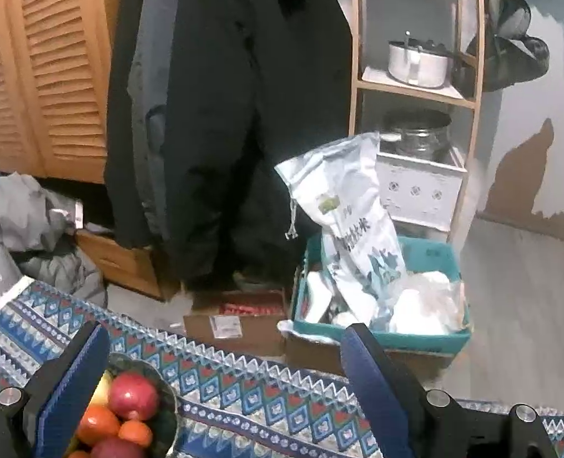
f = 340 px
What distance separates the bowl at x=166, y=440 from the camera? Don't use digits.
Thirty-six centimetres.
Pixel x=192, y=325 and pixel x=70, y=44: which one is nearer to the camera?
Pixel x=70, y=44.
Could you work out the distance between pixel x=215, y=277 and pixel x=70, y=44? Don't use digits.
Seventy-seven centimetres.
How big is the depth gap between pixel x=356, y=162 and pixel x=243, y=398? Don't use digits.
Twenty-two centimetres.
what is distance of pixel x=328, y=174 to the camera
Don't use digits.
Sixty-one centimetres.
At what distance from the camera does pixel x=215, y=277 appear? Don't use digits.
One hundred one centimetres.
